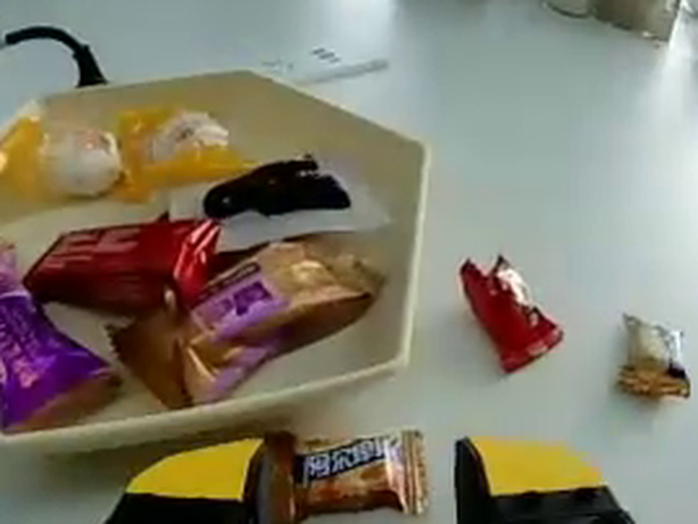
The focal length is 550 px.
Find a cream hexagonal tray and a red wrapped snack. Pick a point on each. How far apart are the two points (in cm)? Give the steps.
Cream hexagonal tray: pixel (390, 162), depth ≈ 22.7 cm
Red wrapped snack: pixel (509, 312), depth ≈ 18.0 cm
Offset in the image plane ≈ 6.7 cm
Depth offset = 22.7 - 18.0 = 4.7 cm
Distance = sqrt(offset in the image plane^2 + depth offset^2) = sqrt(6.7^2 + 4.7^2) = 8.2 cm
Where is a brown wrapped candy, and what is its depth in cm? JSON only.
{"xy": [354, 476], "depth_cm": 13.0}
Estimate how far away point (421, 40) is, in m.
0.45
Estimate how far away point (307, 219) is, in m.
0.19
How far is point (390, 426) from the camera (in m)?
0.15
